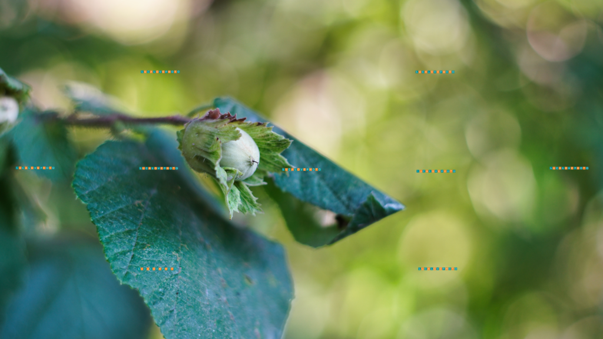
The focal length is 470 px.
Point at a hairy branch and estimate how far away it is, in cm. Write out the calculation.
Location: (125, 120)
Opposite edges: (62, 120), (190, 120)
Apparent span = 190 - 62 = 128 px
Real span ≈ 4.3 cm
Distance from the camera = focal length × real span / apparent span = 470 × 4.3 / 128 = 15.8 cm
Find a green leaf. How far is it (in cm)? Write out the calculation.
Location: (183, 243)
Opposite edges: (82, 160), (279, 337)
Apparent span = √((279 - 82)² + (337 - 160)²) = 265 px
Real span ≈ 7.8 cm
Distance from the camera = focal length × real span / apparent span = 470 × 7.8 / 265 = 13.8 cm
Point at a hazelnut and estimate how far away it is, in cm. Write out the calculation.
Location: (241, 155)
Opposite edges: (236, 128), (245, 178)
Apparent span = √((245 - 236)² + (178 - 128)²) = 51 px
Real span ≈ 1.4 cm
Distance from the camera = focal length × real span / apparent span = 470 × 1.4 / 51 = 12.9 cm
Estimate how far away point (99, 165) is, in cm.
13.8
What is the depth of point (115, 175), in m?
0.14
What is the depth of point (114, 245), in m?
0.12
